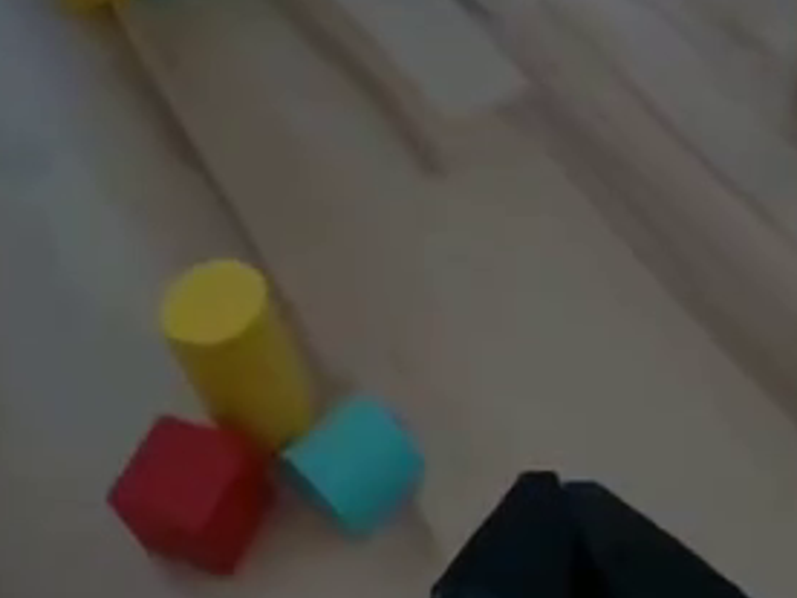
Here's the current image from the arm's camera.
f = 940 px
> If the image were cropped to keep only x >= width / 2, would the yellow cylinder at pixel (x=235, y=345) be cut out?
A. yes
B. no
A
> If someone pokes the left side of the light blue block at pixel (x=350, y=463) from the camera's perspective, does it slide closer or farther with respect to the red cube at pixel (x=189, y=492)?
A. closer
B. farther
B
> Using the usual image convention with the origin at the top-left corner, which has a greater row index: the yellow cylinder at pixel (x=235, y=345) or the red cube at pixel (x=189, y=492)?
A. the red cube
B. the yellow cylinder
A
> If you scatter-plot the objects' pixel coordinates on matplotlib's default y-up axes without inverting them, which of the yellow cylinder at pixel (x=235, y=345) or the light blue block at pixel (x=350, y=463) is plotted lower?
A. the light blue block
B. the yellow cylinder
B
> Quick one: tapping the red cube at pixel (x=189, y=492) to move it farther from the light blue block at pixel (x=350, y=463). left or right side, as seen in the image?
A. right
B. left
A
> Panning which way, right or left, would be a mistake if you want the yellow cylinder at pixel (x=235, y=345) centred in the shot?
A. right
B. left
A
